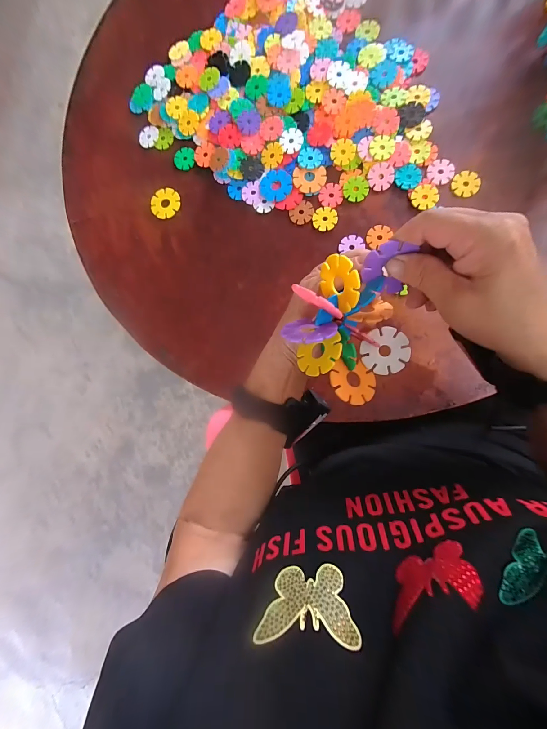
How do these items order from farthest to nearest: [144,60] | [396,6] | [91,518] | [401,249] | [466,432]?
[91,518], [144,60], [396,6], [466,432], [401,249]

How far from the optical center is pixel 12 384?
3.283 ft

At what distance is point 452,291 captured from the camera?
0.576 ft

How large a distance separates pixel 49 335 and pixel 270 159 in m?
1.04

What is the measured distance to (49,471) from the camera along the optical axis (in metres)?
1.02

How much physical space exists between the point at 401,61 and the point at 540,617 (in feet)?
1.81

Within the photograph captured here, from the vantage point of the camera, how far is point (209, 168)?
15.31 inches

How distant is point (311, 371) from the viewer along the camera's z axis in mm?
236

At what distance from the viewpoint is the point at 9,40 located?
3.448ft

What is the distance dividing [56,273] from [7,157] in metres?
0.53

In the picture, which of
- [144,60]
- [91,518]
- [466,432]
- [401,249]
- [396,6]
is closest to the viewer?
[401,249]

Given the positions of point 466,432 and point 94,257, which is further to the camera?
point 94,257

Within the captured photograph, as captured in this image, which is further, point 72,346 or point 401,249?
point 72,346

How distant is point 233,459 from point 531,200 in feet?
1.45

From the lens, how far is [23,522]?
100.9 centimetres

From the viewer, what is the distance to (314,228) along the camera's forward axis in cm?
36.9

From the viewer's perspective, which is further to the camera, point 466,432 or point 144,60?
point 144,60

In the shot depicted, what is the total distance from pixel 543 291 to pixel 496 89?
1.209ft

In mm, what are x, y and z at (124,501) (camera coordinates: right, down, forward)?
(-502, 462, 946)

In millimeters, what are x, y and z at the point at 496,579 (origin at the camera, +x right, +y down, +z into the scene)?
(125, 120, 158)

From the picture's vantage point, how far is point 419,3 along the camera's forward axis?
1.227ft

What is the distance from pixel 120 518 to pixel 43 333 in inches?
27.97

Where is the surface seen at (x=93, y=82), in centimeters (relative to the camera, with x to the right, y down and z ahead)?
(-27.0, -42.3, 42.1)
